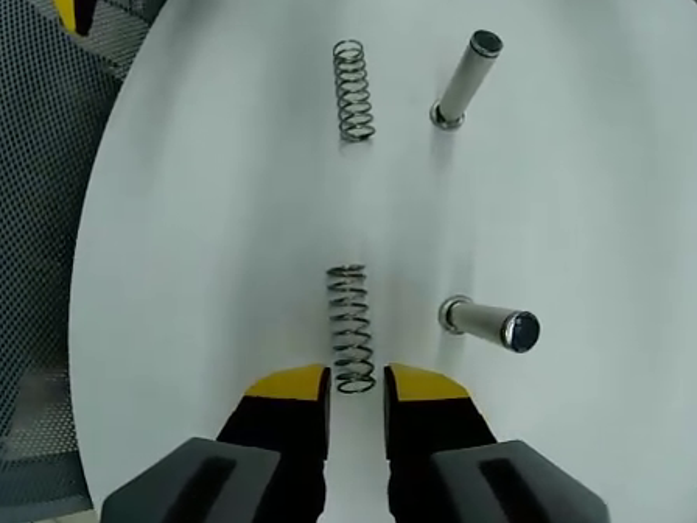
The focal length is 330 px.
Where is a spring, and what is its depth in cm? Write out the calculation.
Pixel: (349, 315)
Endpoints: (331, 330), (371, 328)
Span in pixels = sqrt((371 - 331)^2 + (330 - 328)^2) = 40 px
True span ≈ 1.6 cm
Depth = focal length * true span / span in pixels = 330 * 1.6 / 40 = 13.2 cm
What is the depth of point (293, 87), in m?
0.151
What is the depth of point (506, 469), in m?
0.047
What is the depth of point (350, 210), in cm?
13.9
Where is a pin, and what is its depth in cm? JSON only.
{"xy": [490, 321], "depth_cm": 8.6}
